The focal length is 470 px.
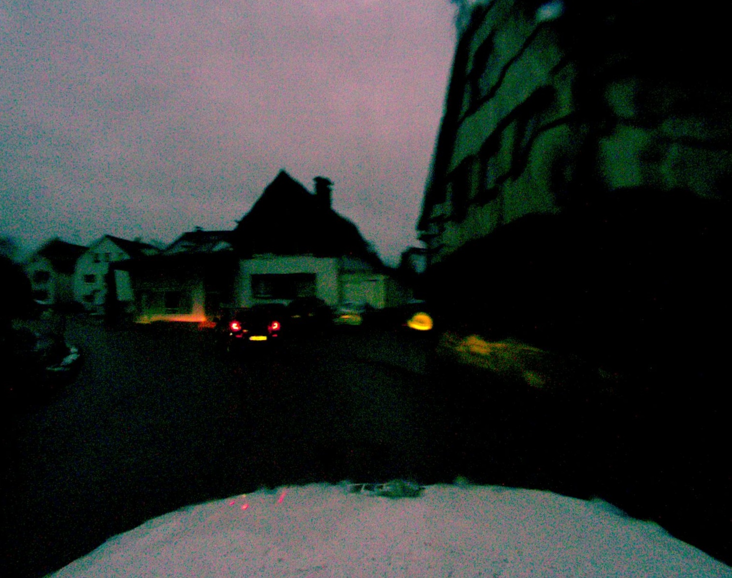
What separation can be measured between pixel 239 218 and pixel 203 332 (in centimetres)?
817

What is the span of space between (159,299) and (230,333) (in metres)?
22.1

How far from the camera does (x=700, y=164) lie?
6592 mm

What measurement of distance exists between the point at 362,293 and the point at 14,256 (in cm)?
2049

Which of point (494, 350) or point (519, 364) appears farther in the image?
point (494, 350)

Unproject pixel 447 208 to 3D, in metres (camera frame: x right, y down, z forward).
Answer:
(2.27, -2.20, 13.04)

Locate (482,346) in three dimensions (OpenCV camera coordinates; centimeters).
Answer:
(252, 122, 1007)

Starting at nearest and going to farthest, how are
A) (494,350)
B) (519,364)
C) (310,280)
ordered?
(519,364) → (494,350) → (310,280)

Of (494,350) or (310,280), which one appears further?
(310,280)

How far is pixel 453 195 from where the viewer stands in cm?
1268

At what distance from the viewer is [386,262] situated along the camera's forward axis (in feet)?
94.1

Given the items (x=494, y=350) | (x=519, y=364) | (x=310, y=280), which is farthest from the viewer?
(x=310, y=280)

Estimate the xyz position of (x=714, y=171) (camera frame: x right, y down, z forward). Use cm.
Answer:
(495, -165, 659)

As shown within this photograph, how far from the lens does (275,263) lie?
30.2 metres

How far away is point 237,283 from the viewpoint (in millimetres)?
30731

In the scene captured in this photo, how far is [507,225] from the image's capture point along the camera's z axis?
349 inches

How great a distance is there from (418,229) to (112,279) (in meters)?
25.7

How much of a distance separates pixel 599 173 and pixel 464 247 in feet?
16.8

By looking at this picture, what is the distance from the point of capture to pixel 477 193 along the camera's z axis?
1070cm

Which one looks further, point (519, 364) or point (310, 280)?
point (310, 280)

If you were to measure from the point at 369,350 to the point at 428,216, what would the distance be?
14.0 metres

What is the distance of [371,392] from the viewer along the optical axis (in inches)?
325

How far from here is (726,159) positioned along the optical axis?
21.7 ft
